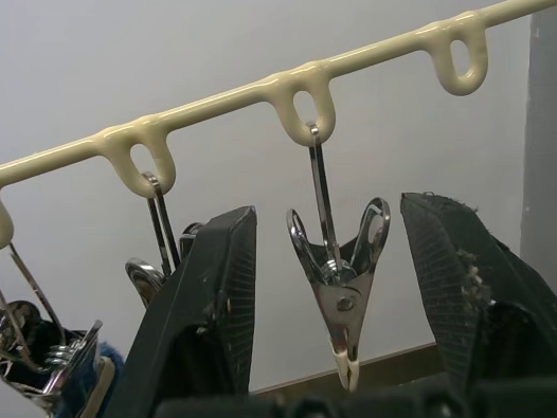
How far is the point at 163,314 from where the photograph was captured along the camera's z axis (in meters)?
0.068

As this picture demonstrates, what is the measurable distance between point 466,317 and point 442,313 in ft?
0.037

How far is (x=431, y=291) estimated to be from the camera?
0.278 ft

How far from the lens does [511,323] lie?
0.064 meters

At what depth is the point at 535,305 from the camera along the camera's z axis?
0.206ft

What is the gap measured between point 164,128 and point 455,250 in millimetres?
92

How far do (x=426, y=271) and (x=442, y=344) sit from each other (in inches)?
0.61

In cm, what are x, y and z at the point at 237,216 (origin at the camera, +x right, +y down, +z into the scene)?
(-1.0, 0.2, 10.3)

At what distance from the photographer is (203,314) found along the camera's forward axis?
6.6 cm

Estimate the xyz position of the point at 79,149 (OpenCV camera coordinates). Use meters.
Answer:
(-0.066, -0.020, 0.139)

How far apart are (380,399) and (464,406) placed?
1.2cm

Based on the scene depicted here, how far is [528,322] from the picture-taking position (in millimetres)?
63

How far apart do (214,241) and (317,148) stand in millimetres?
67

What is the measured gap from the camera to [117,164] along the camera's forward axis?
143 millimetres

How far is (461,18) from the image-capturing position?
0.433 feet

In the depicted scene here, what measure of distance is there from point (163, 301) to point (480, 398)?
50 millimetres

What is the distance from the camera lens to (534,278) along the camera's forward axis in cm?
6.6

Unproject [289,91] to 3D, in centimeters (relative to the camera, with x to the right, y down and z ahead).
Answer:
(0.3, -3.5, 12.3)
